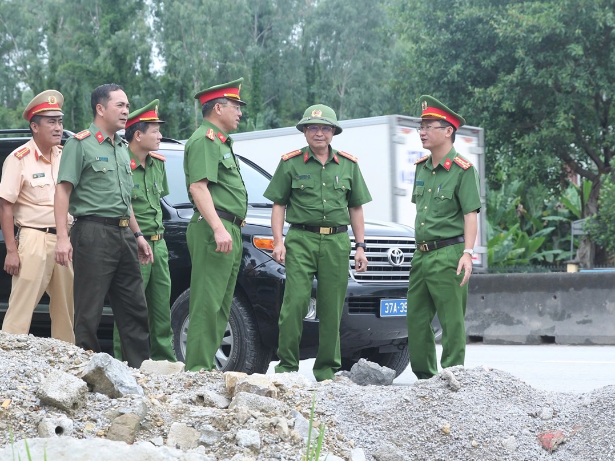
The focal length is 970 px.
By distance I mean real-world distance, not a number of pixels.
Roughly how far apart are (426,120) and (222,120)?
1.41 meters

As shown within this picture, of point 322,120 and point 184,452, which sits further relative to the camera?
point 322,120

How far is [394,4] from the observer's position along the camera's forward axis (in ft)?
94.0

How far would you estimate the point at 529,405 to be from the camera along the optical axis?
4971mm

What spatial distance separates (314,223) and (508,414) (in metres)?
2.32

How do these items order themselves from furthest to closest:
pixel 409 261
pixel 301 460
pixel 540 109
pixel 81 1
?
1. pixel 81 1
2. pixel 540 109
3. pixel 409 261
4. pixel 301 460

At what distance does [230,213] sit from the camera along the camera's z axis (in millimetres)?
6297

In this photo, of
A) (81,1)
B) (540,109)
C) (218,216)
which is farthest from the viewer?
(81,1)

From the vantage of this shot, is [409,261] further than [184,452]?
Yes

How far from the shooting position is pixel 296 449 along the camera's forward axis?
3912 mm

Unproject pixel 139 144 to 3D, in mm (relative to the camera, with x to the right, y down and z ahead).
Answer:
(-1252, -643, 7154)

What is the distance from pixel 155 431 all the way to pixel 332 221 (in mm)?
2980

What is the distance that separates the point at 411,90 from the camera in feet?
85.2

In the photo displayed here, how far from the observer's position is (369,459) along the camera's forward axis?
13.9 feet

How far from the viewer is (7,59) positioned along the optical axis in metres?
46.7

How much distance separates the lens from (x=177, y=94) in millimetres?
41712

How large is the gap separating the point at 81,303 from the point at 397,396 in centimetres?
229

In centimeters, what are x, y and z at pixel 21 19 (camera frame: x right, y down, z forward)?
(-1341, -989, 4493)

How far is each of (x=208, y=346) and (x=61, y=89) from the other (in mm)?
37008

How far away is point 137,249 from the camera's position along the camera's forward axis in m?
6.39

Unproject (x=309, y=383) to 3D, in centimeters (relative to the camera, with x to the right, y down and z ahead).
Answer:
(1, 81, 513)

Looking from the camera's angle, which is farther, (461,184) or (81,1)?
(81,1)

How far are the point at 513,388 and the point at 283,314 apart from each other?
1936 mm
